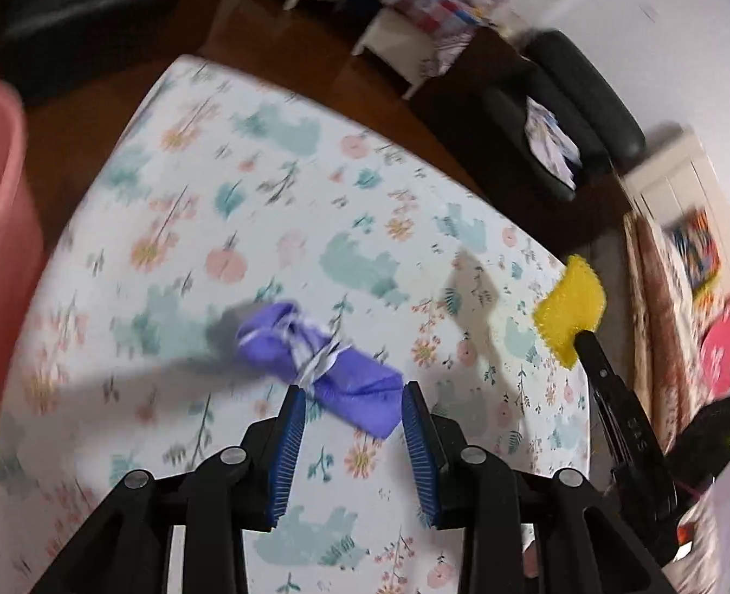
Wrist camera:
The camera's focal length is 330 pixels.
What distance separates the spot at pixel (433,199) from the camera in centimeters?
About 28.2 centimeters.
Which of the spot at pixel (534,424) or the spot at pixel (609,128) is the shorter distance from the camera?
The spot at pixel (534,424).
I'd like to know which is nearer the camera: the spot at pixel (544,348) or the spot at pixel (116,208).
The spot at pixel (116,208).
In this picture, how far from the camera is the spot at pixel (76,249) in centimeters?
About 12.1 centimeters.
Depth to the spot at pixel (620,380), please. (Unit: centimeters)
About 17.3 centimeters.
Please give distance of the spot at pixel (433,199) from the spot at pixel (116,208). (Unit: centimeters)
About 24.5 centimeters.
